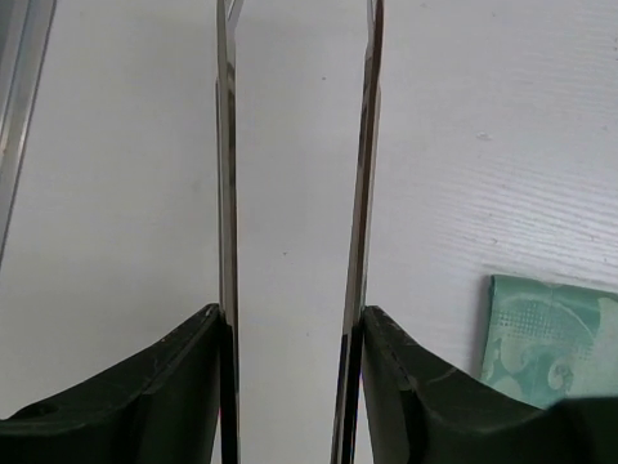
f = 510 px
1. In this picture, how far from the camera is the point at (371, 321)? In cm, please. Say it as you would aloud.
Thirteen centimetres
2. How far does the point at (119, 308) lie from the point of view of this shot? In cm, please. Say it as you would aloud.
Twenty-seven centimetres
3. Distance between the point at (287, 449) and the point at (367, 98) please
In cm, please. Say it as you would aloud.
Nineteen centimetres
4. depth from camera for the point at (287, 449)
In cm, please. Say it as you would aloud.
Twenty-six centimetres
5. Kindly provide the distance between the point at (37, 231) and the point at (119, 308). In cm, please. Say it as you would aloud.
Six centimetres
